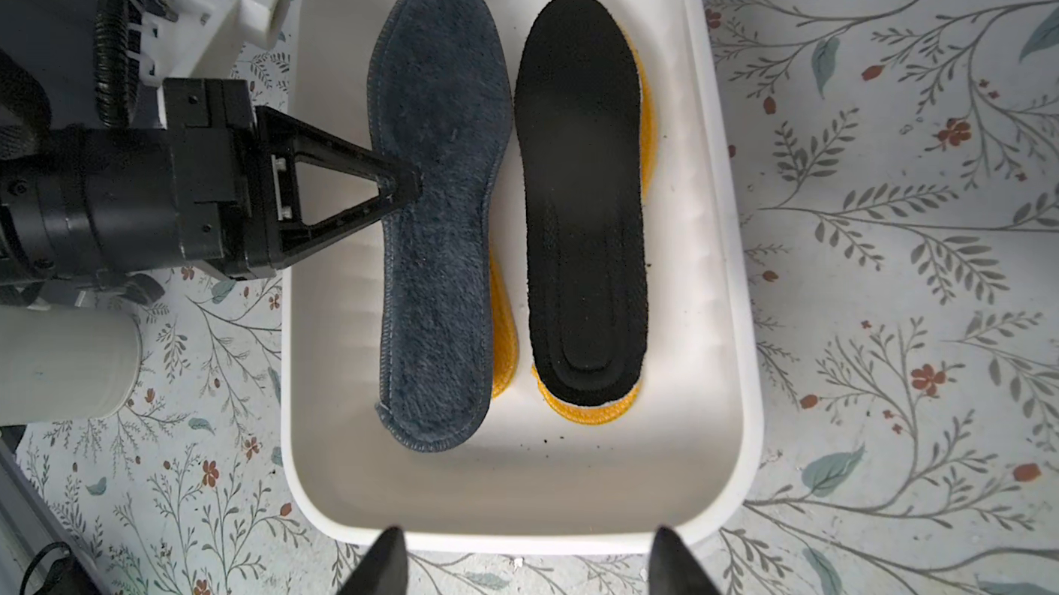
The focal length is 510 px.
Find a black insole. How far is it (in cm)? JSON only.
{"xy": [577, 88], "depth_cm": 29.9}
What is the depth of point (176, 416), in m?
0.413
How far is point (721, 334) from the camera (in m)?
0.254
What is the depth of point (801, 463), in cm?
24.8
